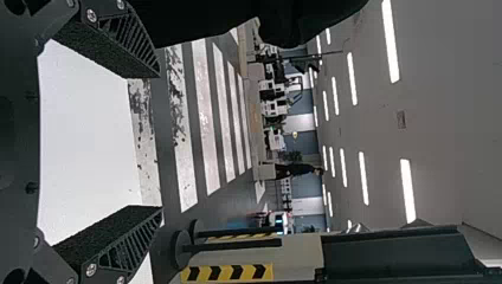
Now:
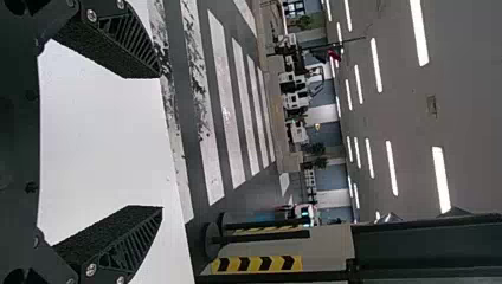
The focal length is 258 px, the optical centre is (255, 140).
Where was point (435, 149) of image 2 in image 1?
[403, 161]
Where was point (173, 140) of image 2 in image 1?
[147, 144]
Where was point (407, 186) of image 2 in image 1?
[377, 196]
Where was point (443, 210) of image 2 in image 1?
[409, 220]
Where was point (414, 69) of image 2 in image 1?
[387, 85]
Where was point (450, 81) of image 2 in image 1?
[418, 98]
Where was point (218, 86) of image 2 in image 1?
[196, 91]
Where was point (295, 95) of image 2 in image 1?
[274, 103]
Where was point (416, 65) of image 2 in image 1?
[388, 82]
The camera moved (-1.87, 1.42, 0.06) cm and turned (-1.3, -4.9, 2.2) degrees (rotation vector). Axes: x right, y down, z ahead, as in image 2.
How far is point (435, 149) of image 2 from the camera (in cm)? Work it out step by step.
Same point in image 1: (403, 161)
Lens distortion: small
Corrected for the turn = (403, 161) rotated by (1.3, 4.9, -2.2) degrees = (434, 150)
Shift in x = 434 − 435 = -1 px, too small to triangulate
Depth by eye ≈ 359.2 cm
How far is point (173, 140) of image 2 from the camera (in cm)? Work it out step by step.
Same point in image 1: (147, 144)
Lens distortion: small
Corrected for the turn = (147, 144) rotated by (1.3, 4.9, -2.2) degrees = (172, 142)
Shift in y = 142 − 140 = 2 px, too small to triangulate
Depth by eye ≈ 196.5 cm
